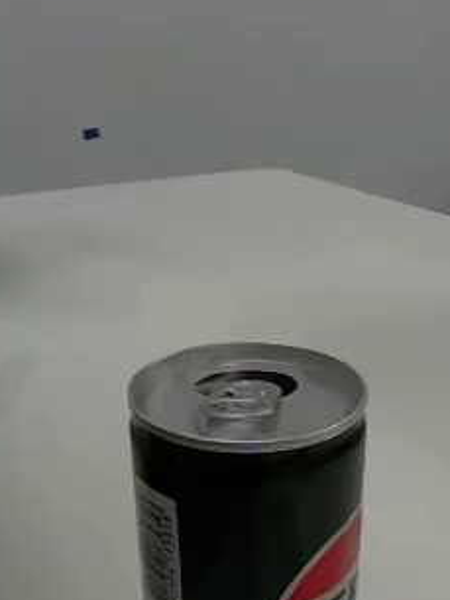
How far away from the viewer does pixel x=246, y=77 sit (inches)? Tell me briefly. Roughly 62.0 in from the viewpoint.
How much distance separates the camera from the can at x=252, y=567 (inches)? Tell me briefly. The camera is 5.9 in from the can at x=252, y=567.
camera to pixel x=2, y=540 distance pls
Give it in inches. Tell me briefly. 11.2 in.
